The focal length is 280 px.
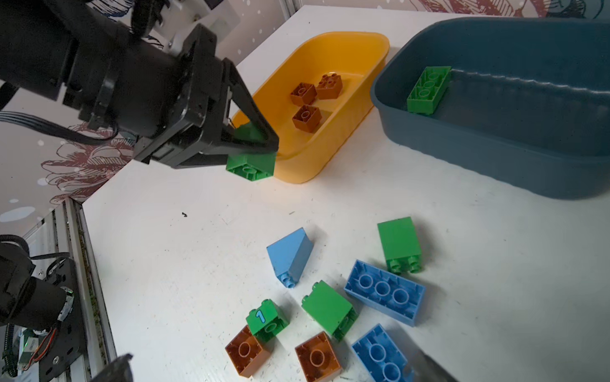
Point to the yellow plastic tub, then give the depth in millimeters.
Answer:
(306, 170), 373 millimeters

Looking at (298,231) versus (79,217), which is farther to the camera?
(79,217)

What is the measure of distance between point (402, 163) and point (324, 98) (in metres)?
0.187

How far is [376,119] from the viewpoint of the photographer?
424 mm

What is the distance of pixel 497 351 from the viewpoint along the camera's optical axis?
23.3 cm

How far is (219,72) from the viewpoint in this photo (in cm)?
19.4

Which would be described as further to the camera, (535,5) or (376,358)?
(535,5)

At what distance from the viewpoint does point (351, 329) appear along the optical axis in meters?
0.271

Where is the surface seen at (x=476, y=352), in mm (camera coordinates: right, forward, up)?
(136, 236, -122)

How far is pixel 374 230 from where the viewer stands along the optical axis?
32.5 cm

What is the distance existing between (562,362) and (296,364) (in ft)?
0.666

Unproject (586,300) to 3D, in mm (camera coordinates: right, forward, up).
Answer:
(215, 238, -80)

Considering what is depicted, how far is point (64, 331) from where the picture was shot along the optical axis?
0.364m

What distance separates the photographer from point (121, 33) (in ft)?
0.540

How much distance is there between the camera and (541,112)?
345 mm

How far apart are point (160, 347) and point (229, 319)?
3.85 inches

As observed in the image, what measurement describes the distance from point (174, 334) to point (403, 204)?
12.25 inches

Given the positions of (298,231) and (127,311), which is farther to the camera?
(127,311)
